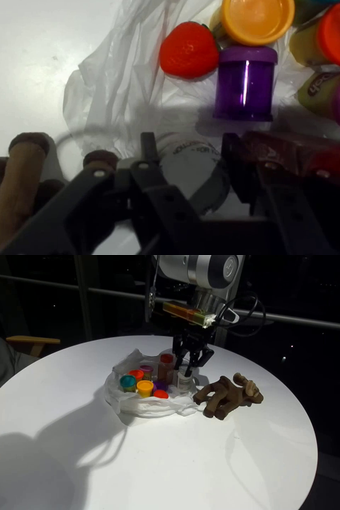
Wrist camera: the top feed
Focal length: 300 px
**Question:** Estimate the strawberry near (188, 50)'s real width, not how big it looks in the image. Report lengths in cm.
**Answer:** around 4.5 cm

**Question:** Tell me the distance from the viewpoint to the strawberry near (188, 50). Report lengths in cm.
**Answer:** around 22.3 cm

